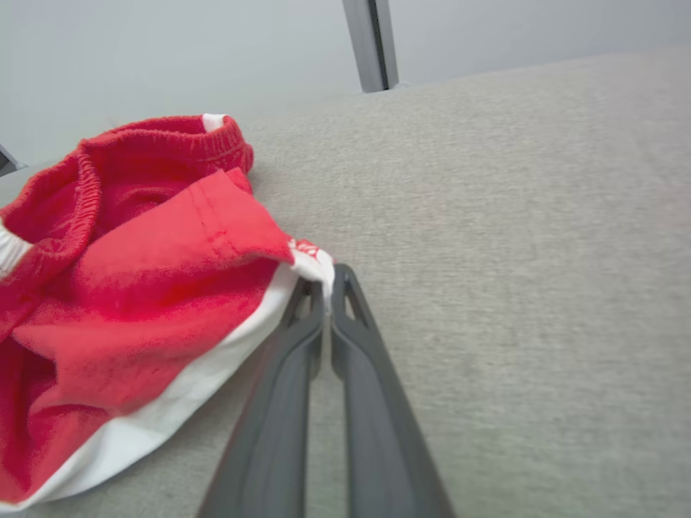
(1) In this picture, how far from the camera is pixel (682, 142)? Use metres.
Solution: 0.179 metres
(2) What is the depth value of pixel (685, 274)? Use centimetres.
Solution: 13.2 centimetres
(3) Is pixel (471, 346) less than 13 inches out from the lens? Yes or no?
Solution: yes
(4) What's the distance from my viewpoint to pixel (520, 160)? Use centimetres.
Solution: 19.6 centimetres
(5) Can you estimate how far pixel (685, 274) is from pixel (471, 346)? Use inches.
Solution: 3.3 inches
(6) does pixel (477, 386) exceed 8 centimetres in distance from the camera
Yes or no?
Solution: yes
